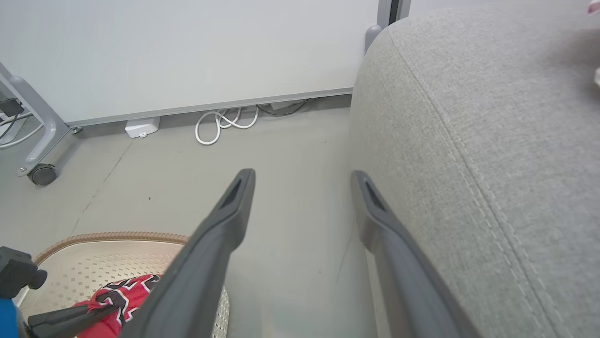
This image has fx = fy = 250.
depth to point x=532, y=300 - 0.099 m
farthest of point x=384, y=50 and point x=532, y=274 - point x=384, y=50
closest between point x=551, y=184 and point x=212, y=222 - point x=212, y=222
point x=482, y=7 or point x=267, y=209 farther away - point x=267, y=209
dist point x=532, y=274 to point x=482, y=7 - 0.321 m
